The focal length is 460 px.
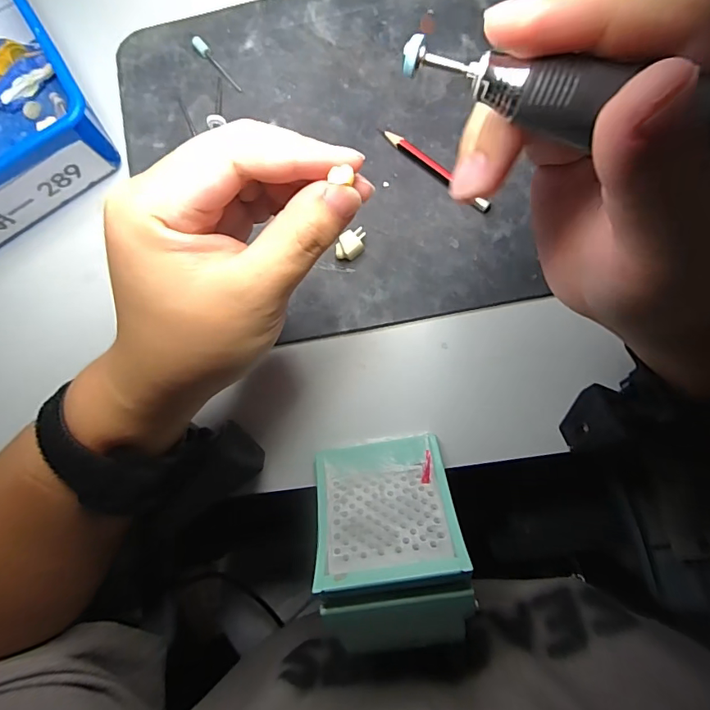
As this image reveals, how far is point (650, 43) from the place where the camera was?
109mm

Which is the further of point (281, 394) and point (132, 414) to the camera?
point (281, 394)

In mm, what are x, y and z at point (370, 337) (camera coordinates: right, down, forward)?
(10, -11, 296)

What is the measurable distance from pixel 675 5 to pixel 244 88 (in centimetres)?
27.9

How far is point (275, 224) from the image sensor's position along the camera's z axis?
0.17m

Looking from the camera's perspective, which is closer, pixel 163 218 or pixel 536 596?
pixel 163 218

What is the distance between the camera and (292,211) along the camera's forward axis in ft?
0.55

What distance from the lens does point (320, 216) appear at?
167mm

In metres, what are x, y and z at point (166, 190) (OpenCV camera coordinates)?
(-0.063, -0.055, 0.154)

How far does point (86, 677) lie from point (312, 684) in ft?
0.43

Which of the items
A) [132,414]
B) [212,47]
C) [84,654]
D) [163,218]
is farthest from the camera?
[212,47]

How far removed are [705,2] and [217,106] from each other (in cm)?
28.6

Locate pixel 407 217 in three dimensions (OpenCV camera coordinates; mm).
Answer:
(34, -89, 301)

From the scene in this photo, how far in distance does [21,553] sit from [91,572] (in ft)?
0.15

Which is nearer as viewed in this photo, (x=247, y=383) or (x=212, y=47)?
(x=247, y=383)

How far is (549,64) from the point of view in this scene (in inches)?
4.60

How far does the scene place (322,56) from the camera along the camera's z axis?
31.8 cm

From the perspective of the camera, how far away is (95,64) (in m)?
0.34

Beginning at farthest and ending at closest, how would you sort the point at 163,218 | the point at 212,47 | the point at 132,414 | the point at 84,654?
the point at 212,47 → the point at 84,654 → the point at 132,414 → the point at 163,218

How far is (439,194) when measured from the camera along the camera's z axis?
301 millimetres

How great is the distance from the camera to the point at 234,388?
28.2 cm

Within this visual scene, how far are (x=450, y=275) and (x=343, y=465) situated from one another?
137mm

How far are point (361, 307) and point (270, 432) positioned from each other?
9.8cm
